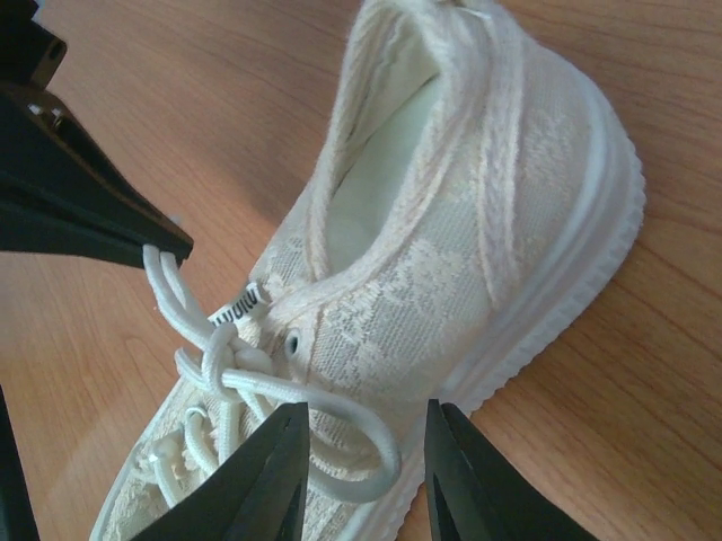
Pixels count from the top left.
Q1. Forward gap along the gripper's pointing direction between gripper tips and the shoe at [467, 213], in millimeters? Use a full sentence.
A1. In the pointing direction, the distance still to close between the jaws and the shoe at [467, 213] is 22 millimeters.

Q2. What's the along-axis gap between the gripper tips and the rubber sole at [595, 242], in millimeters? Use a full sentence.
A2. The approach-axis offset between the TCP and the rubber sole at [595, 242] is 30 millimeters.

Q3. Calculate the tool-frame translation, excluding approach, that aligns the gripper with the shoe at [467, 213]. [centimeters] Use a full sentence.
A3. To center the shoe at [467, 213] on the tool axis, the gripper moves 2.2 centimeters right and 4.1 centimeters up.

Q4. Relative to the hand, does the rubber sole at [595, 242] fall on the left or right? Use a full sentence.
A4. The side of the gripper that the rubber sole at [595, 242] is on is the right.

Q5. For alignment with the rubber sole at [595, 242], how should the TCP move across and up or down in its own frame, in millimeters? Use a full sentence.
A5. Aligning the claw with the rubber sole at [595, 242] in the gripper's own frame takes 56 millimeters right and 31 millimeters up.

